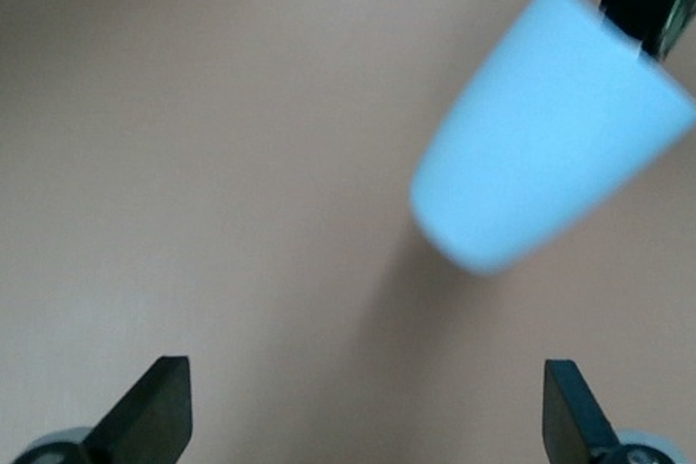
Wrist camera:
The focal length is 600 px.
[INFO] Cam view up-or-down from the tool axis for the cup near (548, 130): up
[INFO] the cup near (548, 130) side relative to gripper (left/right): right
[INFO] the cup near (548, 130) ahead of fingertips along the gripper's pointing direction (cm): 10.7
